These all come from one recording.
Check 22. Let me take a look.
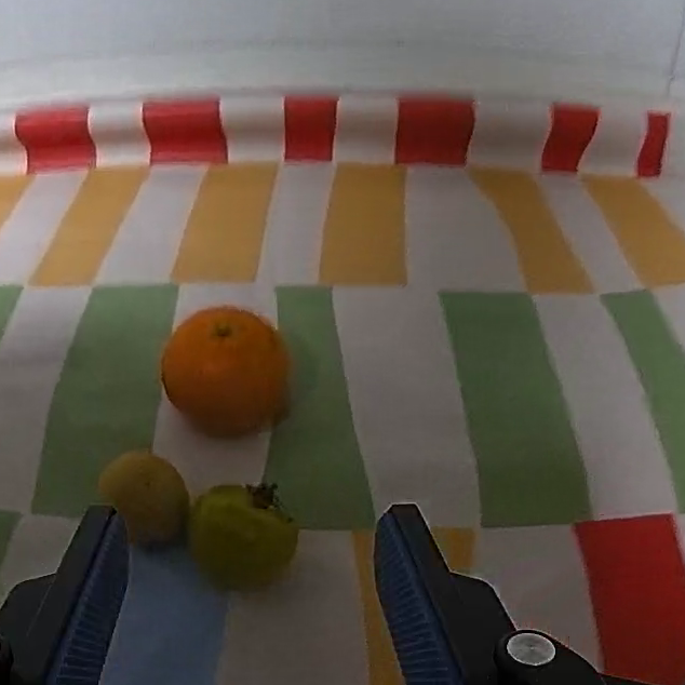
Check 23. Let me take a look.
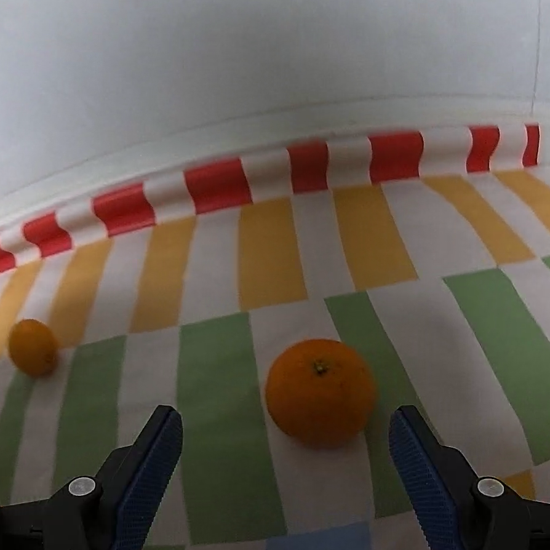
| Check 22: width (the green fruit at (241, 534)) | 3.0 centimeters |
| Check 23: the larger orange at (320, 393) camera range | 12.6 centimeters |
